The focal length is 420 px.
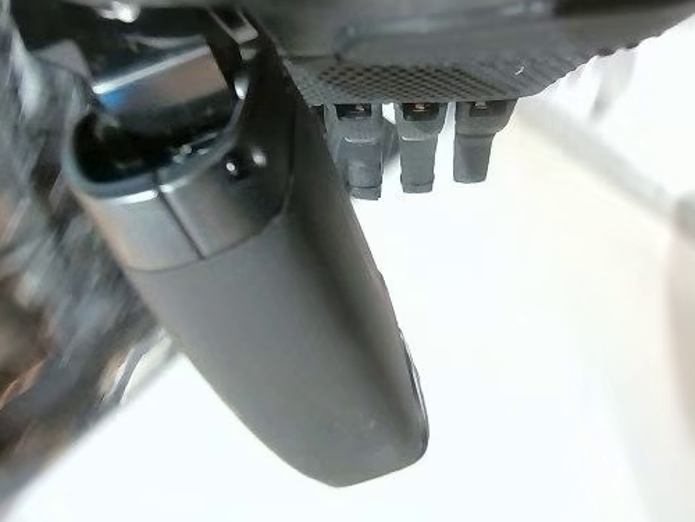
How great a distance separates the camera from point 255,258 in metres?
0.055

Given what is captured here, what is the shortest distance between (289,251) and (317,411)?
3.2cm

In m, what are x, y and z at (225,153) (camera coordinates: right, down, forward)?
(-0.013, -0.012, 0.049)

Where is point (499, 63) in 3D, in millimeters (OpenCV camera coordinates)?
(22, -28, 59)

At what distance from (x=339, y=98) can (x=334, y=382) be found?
0.170 feet

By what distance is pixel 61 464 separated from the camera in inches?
9.36

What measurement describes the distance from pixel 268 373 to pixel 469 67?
0.182 ft

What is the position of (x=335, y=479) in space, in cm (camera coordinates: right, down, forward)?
(-0.2, 4.6, 8.7)

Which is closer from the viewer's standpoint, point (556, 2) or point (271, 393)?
point (556, 2)

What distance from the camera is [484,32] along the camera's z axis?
50 millimetres

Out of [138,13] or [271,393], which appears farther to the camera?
[271,393]

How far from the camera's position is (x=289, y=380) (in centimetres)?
6.8

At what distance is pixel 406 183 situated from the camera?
0.169m

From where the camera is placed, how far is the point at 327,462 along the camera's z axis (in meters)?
0.083

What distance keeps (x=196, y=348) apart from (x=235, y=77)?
38mm

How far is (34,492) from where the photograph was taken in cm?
22.4

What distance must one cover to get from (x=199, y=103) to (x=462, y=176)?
0.128 metres

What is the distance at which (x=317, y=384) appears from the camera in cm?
7.0

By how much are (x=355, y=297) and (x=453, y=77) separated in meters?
0.039

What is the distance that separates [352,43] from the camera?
0.051 metres
